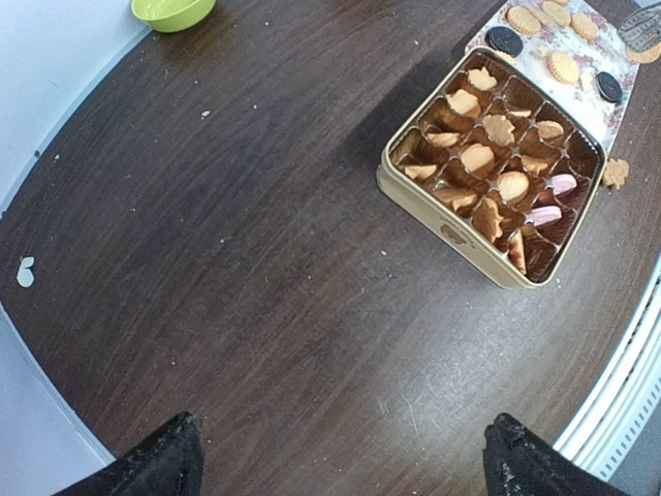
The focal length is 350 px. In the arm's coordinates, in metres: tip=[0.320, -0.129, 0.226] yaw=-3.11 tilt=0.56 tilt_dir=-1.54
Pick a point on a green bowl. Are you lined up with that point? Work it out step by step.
Green bowl: pixel (168, 16)
Where the gripper would land: (343, 349)
Offset right in the picture ≈ -0.198 m
Offset up in the picture ≈ 0.350 m
Picture right, in the arm's axes = (cos(yaw), sin(yaw)) = (cos(-3.11), sin(-3.11)) = (-1.000, -0.032)
Picture up, in the arm's axes = (-sin(yaw), cos(yaw)) = (0.032, -1.000)
Move = offset right × picture right + offset up × picture up = -0.198 × (-1.000, -0.032) + 0.350 × (0.032, -1.000) = (0.209, -0.344) m
New position = tip + move = (0.320, -0.129) + (0.209, -0.344) = (0.529, -0.473) m
Distance to move = √(0.209² + (-0.344)²) = 0.403 m
Lined up (within 0.02 m)? 0.403 ≥ 0.02, so no
